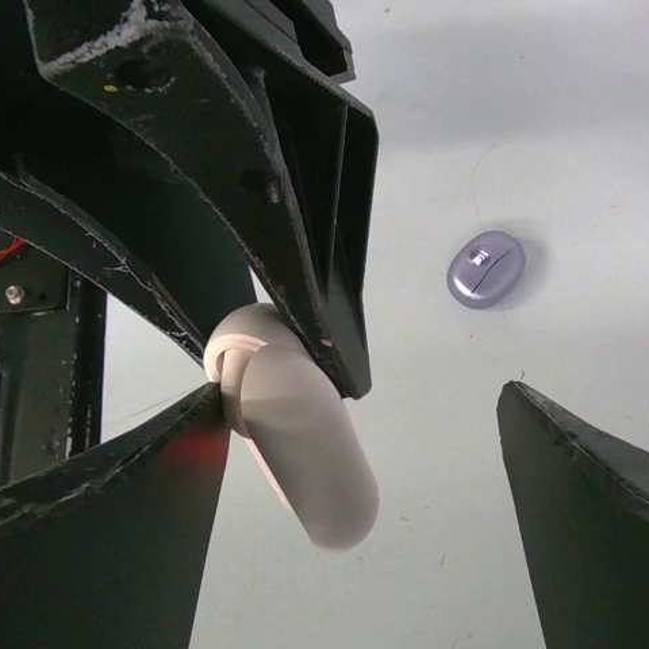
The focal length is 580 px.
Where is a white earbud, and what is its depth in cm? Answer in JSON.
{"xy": [284, 409], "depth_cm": 12.8}
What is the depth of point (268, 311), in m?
0.15
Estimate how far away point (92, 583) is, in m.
0.07
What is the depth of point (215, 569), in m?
0.40
